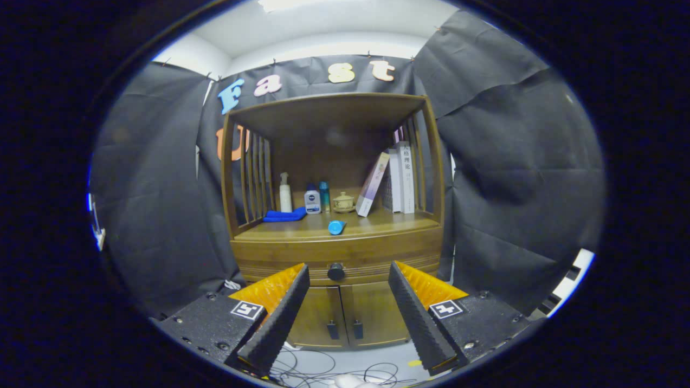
Estimate the camera's range to the tabletop @ (377, 221). Answer in inches.
19.4 in

In this picture, how far from the camera is the blue cylinder @ (337, 227) in inches?
15.8 in

Quick sanity check: the spot at pixel (264, 169) more than 31 in out from the camera? Reply YES or NO.
NO

Tell which is farther away: the spot at pixel (399, 128) or the spot at pixel (301, 322).
the spot at pixel (399, 128)

From the viewpoint of this shot, is the spot at pixel (313, 189) under 20 in away? Reply YES or NO.
NO

Is it more than 7 in from the camera to the spot at pixel (436, 185)? Reply YES or NO.
YES

Say the depth of the spot at pixel (495, 169). Answer in inches.
24.5 in

Q: distance between the blue cylinder @ (337, 227) and the tabletop @ (377, 221) in inches?
5.7 in

